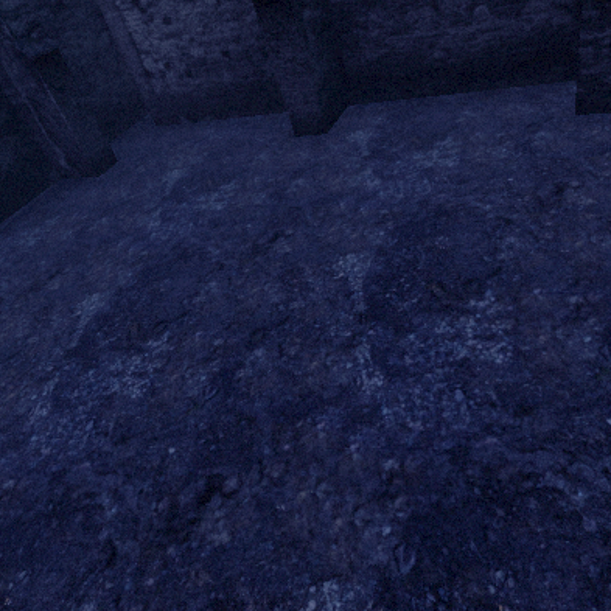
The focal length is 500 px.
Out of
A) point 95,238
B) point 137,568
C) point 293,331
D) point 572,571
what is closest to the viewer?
point 572,571

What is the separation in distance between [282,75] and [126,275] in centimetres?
401

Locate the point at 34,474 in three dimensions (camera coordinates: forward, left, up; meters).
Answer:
(4.49, 2.36, -1.46)

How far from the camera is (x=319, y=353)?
4592mm

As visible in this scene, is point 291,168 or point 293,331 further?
point 291,168

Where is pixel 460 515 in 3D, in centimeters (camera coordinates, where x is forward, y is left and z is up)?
(323, -99, -132)

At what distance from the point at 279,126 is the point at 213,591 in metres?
7.70

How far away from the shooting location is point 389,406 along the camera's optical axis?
397 centimetres

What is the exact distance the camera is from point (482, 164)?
6.20 meters

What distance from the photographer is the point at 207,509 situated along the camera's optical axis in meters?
3.77

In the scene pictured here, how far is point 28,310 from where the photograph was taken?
21.7 feet

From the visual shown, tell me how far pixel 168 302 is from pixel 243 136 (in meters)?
4.60

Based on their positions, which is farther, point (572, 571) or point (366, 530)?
point (366, 530)

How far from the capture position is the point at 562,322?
4.09 metres

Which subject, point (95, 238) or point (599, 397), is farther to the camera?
point (95, 238)

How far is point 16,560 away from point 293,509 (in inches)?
85.6

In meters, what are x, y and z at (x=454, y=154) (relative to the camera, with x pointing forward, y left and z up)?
(6.56, -2.02, 2.05)

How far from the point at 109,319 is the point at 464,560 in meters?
4.56

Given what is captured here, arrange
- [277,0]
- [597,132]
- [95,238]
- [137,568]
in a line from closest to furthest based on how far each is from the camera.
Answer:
[137,568], [597,132], [277,0], [95,238]

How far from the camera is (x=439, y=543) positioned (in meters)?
3.15

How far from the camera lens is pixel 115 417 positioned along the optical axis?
4.72m

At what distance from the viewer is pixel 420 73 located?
799cm

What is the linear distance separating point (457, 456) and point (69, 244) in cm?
664
